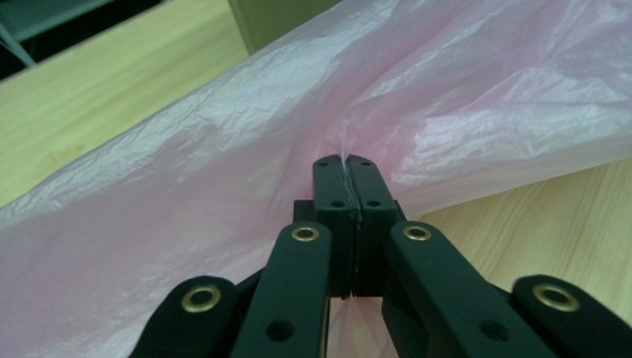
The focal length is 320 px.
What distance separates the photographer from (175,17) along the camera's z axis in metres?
0.391

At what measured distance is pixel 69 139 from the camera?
25.8 cm

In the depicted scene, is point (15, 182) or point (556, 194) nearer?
point (556, 194)

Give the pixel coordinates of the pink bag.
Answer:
(224,172)

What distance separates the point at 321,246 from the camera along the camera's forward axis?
6.9cm

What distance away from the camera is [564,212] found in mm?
170

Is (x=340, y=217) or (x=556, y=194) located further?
(x=556, y=194)

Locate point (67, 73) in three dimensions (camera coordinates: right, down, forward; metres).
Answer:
(-0.255, -0.108, 0.329)

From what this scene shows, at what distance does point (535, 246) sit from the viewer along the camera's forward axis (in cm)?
15.9

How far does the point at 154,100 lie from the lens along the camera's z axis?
0.913ft

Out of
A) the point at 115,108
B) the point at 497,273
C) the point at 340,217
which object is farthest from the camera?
the point at 115,108

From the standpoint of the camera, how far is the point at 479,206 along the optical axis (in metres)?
0.177

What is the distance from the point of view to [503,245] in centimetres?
16.2

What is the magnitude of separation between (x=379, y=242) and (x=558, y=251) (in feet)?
0.418

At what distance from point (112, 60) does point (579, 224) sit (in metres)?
0.416

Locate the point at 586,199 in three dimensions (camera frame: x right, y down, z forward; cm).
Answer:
(14.6, 1.1, 17.4)

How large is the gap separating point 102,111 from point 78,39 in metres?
1.969

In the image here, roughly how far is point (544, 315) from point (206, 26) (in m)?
0.401
